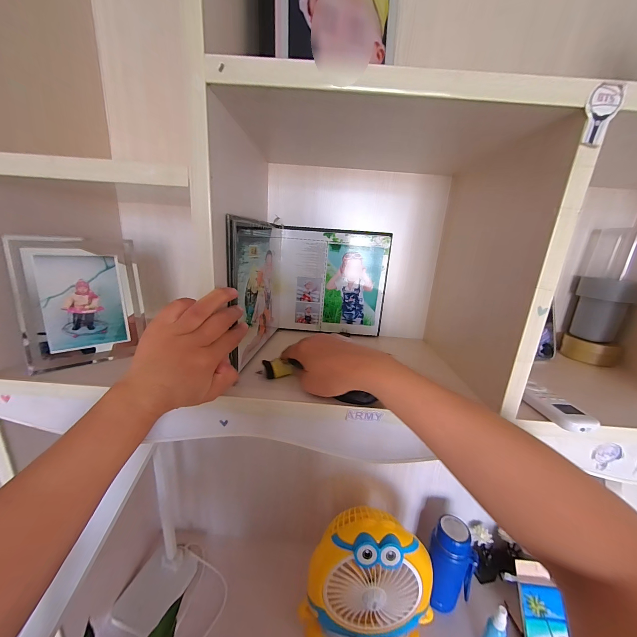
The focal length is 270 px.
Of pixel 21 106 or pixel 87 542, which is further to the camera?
pixel 87 542

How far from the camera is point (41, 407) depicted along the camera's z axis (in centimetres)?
32.0

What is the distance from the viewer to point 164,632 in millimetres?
303

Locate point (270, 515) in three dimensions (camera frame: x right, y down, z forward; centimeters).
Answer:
(-11.9, 49.0, 67.2)

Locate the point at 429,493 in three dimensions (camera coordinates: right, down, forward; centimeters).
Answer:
(27.0, 42.7, 66.2)

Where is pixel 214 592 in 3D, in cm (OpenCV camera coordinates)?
(-23.0, 60.7, 59.9)

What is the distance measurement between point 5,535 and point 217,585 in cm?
62.2

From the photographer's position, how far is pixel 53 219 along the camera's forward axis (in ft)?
1.257

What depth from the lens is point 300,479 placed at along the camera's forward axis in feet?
2.139

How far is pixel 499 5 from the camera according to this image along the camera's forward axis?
0.403 meters

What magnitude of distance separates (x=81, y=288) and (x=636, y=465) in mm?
716

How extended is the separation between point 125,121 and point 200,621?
3.150 feet

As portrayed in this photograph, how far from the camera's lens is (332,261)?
497 millimetres

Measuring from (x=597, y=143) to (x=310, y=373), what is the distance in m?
0.329

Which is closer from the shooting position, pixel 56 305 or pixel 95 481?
pixel 95 481

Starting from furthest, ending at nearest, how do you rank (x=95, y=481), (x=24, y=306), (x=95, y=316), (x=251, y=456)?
(x=251, y=456)
(x=95, y=316)
(x=24, y=306)
(x=95, y=481)

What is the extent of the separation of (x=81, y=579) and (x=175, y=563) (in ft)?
0.921

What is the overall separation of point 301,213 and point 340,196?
7.6 cm

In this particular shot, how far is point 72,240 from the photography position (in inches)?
14.76

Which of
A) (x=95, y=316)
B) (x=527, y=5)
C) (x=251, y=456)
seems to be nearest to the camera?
(x=95, y=316)

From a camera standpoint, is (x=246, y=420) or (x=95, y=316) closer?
(x=246, y=420)

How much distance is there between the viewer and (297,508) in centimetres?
66.4

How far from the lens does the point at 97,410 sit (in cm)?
25.2
